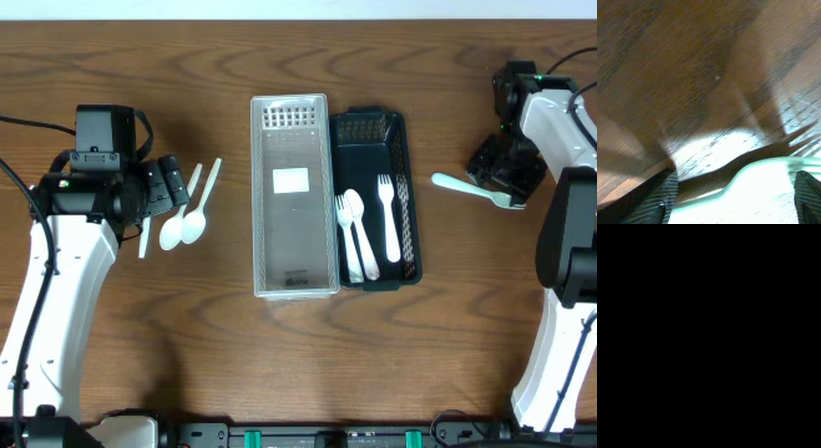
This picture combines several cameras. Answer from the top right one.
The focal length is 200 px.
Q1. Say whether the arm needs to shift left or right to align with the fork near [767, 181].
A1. right

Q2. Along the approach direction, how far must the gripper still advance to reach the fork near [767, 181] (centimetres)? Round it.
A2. 1 centimetre

